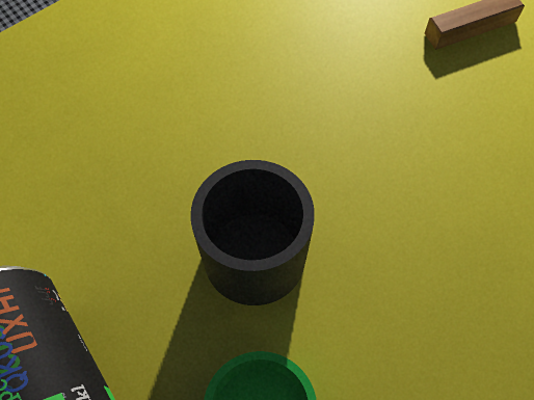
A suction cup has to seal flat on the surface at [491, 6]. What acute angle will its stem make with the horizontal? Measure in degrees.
90
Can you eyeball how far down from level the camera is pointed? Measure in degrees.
62
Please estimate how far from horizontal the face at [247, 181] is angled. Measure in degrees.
89
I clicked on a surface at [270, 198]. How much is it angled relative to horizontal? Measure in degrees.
89
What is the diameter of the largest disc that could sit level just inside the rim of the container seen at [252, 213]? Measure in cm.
4.1
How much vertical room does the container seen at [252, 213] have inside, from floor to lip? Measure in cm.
4.1
